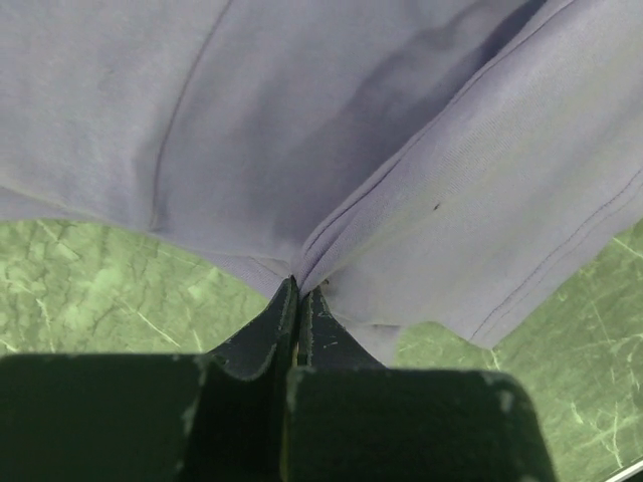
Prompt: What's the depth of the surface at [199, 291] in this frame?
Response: ~207 mm

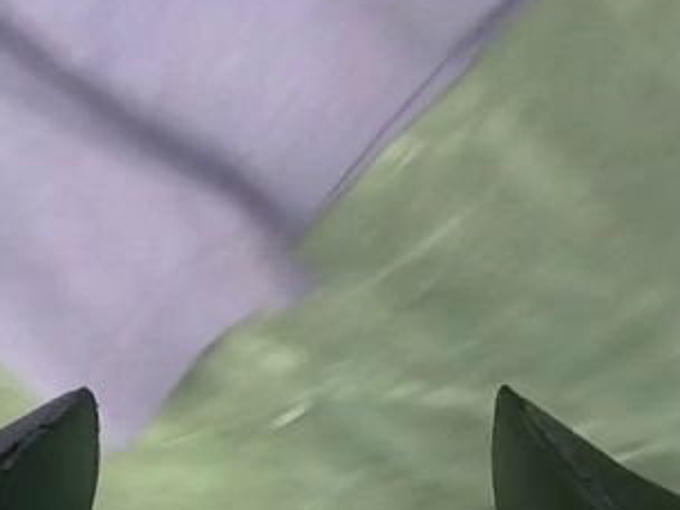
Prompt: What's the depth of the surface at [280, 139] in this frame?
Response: ~198 mm

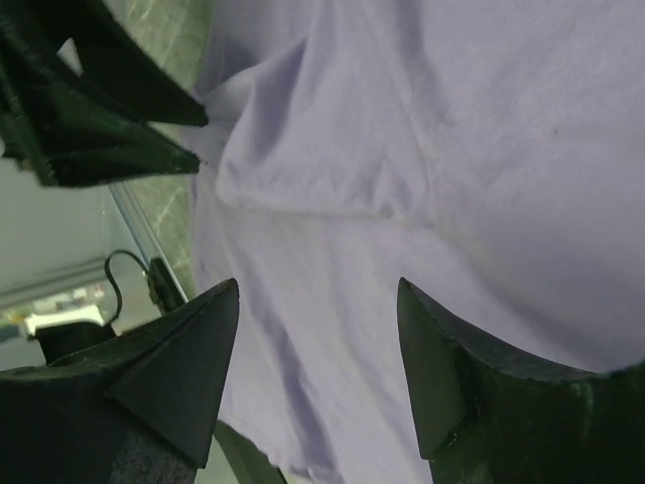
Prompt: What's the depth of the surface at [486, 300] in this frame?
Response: ~170 mm

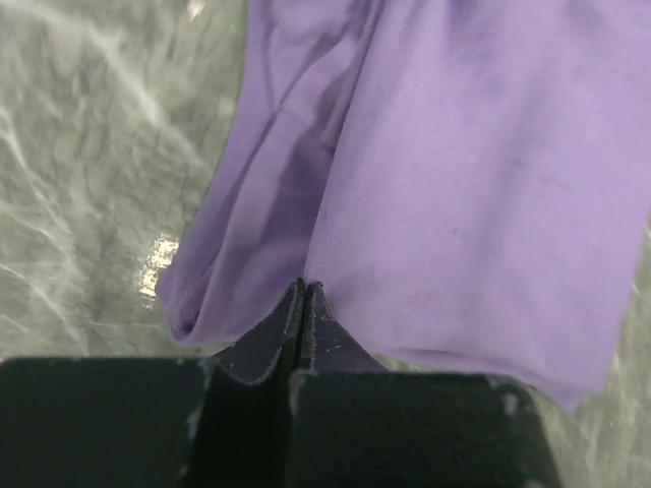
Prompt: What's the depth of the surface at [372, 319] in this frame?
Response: ~195 mm

